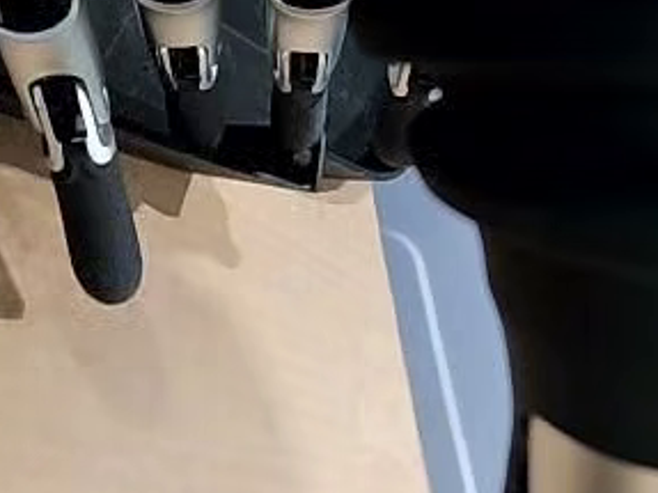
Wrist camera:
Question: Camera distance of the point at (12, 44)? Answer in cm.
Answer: 10.0 centimeters

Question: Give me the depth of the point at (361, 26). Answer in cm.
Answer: 6.6 centimeters

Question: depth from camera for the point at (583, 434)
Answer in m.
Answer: 0.063 meters

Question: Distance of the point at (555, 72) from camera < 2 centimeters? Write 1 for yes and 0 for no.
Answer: 0

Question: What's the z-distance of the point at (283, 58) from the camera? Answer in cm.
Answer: 16.6 centimeters

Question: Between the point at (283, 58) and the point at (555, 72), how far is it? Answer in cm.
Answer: 11.8 centimeters

